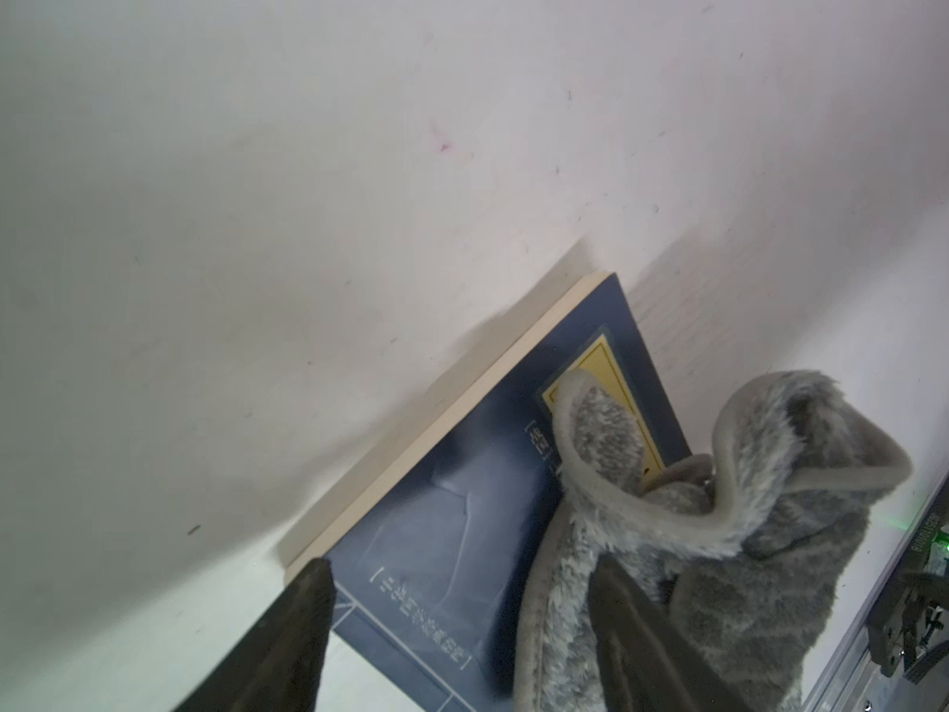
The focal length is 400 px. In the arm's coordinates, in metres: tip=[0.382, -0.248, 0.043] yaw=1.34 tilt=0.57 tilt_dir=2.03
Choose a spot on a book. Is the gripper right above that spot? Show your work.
Book: pixel (430, 547)
Spot straight below the gripper: (425, 520)
Offset right in the image ≈ 0.002 m
Offset up in the image ≈ -0.009 m
Image right, in the arm's axes = (cos(yaw), sin(yaw)) = (cos(1.34), sin(1.34)) = (0.229, 0.973)
Image up, in the arm's axes = (-sin(yaw), cos(yaw)) = (-0.973, 0.229)
Move = offset right × image right + offset up × image up = 0.002 × (0.229, 0.973) + (-0.009) × (-0.973, 0.229) = (0.009, 0.000) m
Goal = tip + move = (0.382, -0.248) + (0.009, 0.000) = (0.391, -0.248) m
Length of the move = √(0.009² + 0.000²) = 0.009 m
Lined up (within 0.02 m)? 0.009 < 0.02, so yes
